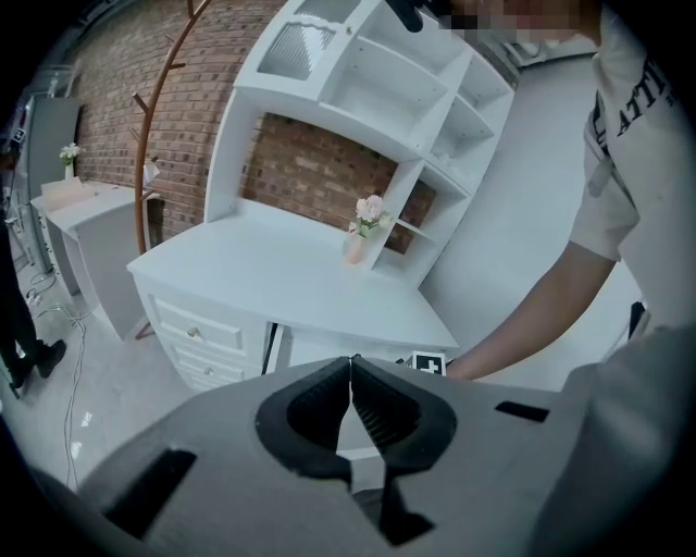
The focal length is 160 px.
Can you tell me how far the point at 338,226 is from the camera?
885mm

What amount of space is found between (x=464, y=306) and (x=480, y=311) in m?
0.101

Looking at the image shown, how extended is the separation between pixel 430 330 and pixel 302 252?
21.29 inches

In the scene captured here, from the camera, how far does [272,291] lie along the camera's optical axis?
0.385m

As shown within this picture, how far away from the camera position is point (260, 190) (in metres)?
0.731

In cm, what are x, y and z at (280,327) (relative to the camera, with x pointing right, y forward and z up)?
(-15.7, 35.6, -11.6)

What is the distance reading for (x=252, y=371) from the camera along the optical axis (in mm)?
420

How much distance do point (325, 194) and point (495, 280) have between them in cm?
96.5

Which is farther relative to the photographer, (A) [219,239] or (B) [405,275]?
(B) [405,275]

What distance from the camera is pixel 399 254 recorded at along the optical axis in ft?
3.028

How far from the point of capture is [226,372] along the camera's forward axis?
41.7cm

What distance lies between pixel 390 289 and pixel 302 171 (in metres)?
0.701

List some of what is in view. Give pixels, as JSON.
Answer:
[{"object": "shelf hutch", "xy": [371, 77]}]

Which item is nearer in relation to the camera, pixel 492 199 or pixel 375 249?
pixel 375 249

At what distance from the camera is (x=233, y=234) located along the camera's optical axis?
20.52 inches

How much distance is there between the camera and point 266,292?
1.227 ft

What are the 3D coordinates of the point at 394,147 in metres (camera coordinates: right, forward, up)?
(0.174, 0.512, 0.494)

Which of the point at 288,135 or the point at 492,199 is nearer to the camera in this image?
the point at 288,135
